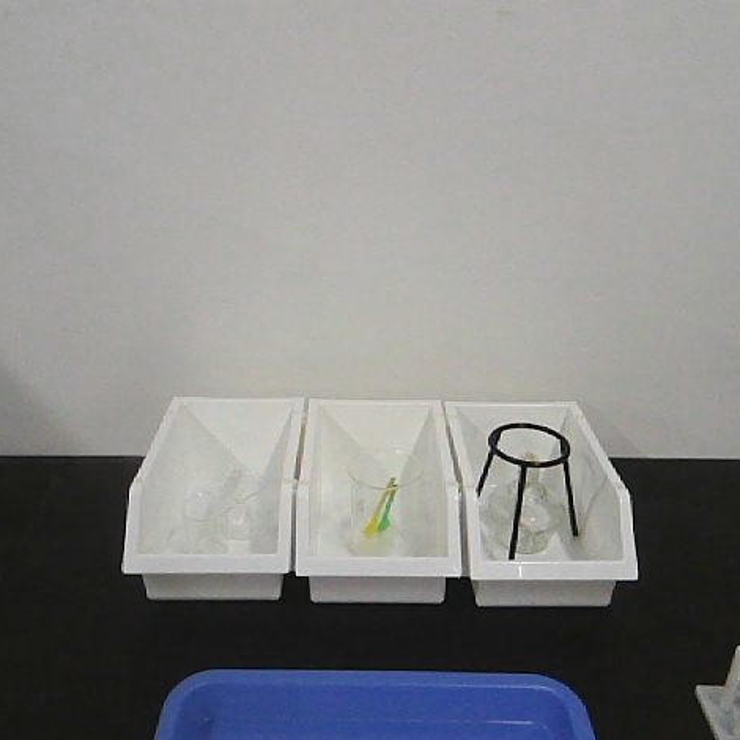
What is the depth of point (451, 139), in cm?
84.0
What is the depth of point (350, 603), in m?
0.75
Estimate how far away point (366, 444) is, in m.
0.91
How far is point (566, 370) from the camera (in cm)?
94.6
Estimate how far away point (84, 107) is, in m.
0.83
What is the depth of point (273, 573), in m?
0.72
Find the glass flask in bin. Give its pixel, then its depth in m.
(536, 532), 0.831 m
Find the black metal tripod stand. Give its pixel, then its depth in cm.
(493, 452), 90.2 cm
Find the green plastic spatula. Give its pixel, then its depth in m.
(386, 520), 0.837 m
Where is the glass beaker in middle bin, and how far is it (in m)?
(381, 518), 0.819 m
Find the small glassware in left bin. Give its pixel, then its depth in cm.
(221, 520), 82.8 cm
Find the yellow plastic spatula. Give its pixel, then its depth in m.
(372, 526), 0.833 m
